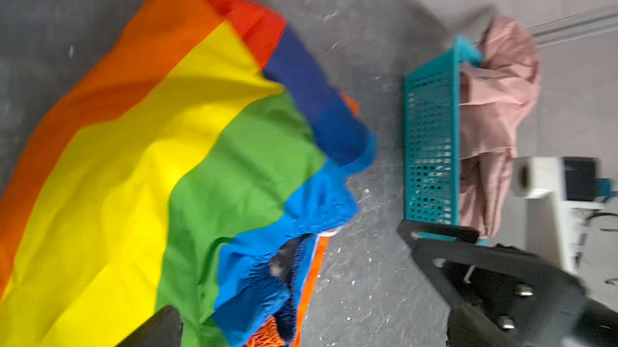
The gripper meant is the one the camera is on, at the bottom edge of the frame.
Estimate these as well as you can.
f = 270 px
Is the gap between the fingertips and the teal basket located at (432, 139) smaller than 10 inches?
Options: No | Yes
No
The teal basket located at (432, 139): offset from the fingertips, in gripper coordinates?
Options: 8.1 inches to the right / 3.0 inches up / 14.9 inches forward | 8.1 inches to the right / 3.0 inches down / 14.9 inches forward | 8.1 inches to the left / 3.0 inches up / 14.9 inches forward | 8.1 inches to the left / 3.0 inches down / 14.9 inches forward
8.1 inches to the right / 3.0 inches down / 14.9 inches forward
